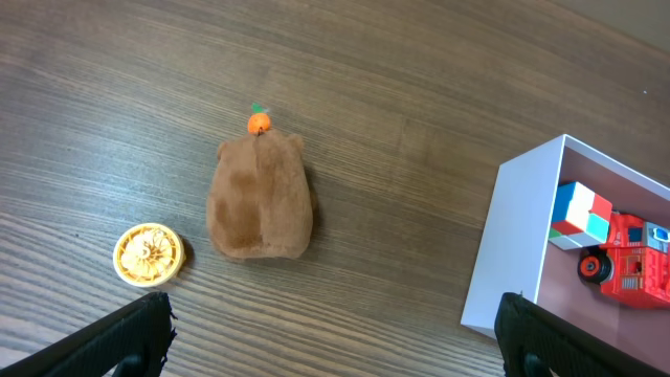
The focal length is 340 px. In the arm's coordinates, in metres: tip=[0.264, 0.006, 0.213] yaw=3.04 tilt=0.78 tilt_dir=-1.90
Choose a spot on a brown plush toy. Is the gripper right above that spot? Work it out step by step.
Brown plush toy: pixel (259, 200)
Where the gripper would land: (279, 297)
Error right in the picture ≈ -0.023 m
Error up in the picture ≈ 0.069 m
Picture right, in the arm's axes = (cos(yaw), sin(yaw)) = (cos(3.04), sin(3.04)) = (-0.995, 0.101)
Picture up, in the arm's axes = (-sin(yaw), cos(yaw)) = (-0.101, -0.995)
Move = error right × picture right + error up × picture up = -0.023 × (-0.995, 0.101) + 0.069 × (-0.101, -0.995) = (0.016, -0.071) m
Goal = tip + move = (0.264, 0.006) + (0.016, -0.071) = (0.280, -0.065) m
Length of the move = √(0.016² + (-0.071)²) = 0.073 m
Lined up (within 0.02 m)? 0.073 ≥ 0.02, so no
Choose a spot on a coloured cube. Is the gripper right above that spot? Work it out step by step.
Coloured cube: pixel (582, 209)
Where the gripper would land: (279, 297)
Error right in the picture ≈ 0.298 m
Error up in the picture ≈ 0.088 m
Picture right, in the arm's axes = (cos(yaw), sin(yaw)) = (cos(3.04), sin(3.04)) = (-0.995, 0.101)
Picture up, in the arm's axes = (-sin(yaw), cos(yaw)) = (-0.101, -0.995)
Move = error right × picture right + error up × picture up = 0.298 × (-0.995, 0.101) + 0.088 × (-0.101, -0.995) = (-0.305, -0.057) m
Goal = tip + move = (0.264, 0.006) + (-0.305, -0.057) = (-0.041, -0.051) m
Length of the move = √((-0.305)² + (-0.057)²) = 0.310 m
Lined up (within 0.02 m)? 0.310 ≥ 0.02, so no
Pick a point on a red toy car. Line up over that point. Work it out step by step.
Red toy car: pixel (626, 266)
Where the gripper would land: (279, 297)
Error right in the picture ≈ 0.342 m
Error up in the picture ≈ 0.033 m
Picture right, in the arm's axes = (cos(yaw), sin(yaw)) = (cos(3.04), sin(3.04)) = (-0.995, 0.101)
Picture up, in the arm's axes = (-sin(yaw), cos(yaw)) = (-0.101, -0.995)
Move = error right × picture right + error up × picture up = 0.342 × (-0.995, 0.101) + 0.033 × (-0.101, -0.995) = (-0.344, 0.002) m
Goal = tip + move = (0.264, 0.006) + (-0.344, 0.002) = (-0.080, 0.008) m
Length of the move = √((-0.344)² + 0.002²) = 0.344 m
Already lined up (within 0.02 m)? 0.344 ≥ 0.02, so no
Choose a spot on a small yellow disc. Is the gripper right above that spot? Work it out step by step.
Small yellow disc: pixel (150, 257)
Where the gripper would land: (279, 297)
Error right in the picture ≈ -0.106 m
Error up in the picture ≈ 0.030 m
Picture right, in the arm's axes = (cos(yaw), sin(yaw)) = (cos(3.04), sin(3.04)) = (-0.995, 0.101)
Picture up, in the arm's axes = (-sin(yaw), cos(yaw)) = (-0.101, -0.995)
Move = error right × picture right + error up × picture up = -0.106 × (-0.995, 0.101) + 0.030 × (-0.101, -0.995) = (0.102, -0.041) m
Goal = tip + move = (0.264, 0.006) + (0.102, -0.041) = (0.366, -0.035) m
Length of the move = √(0.102² + (-0.041)²) = 0.110 m
Lined up (within 0.02 m)? 0.110 ≥ 0.02, so no
